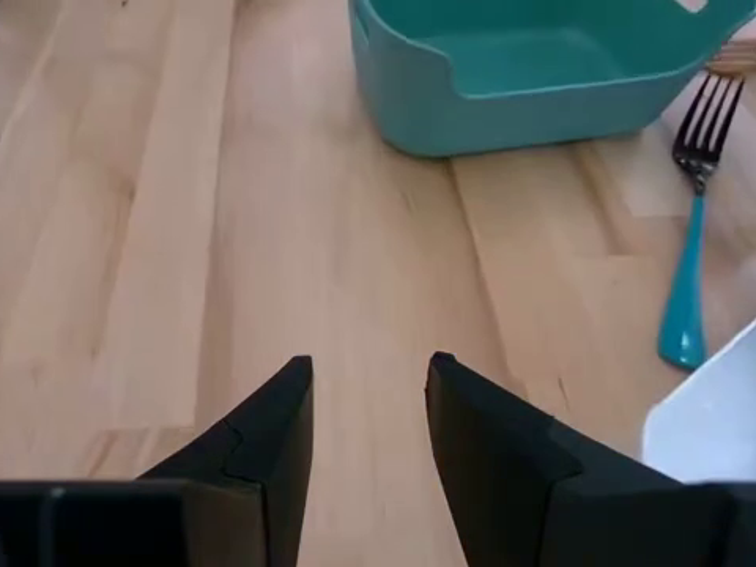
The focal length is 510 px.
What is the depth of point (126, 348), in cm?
23.1
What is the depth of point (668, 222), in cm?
27.7
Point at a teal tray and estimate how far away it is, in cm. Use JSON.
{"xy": [493, 73], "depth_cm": 35.0}
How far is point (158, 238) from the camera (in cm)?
26.8
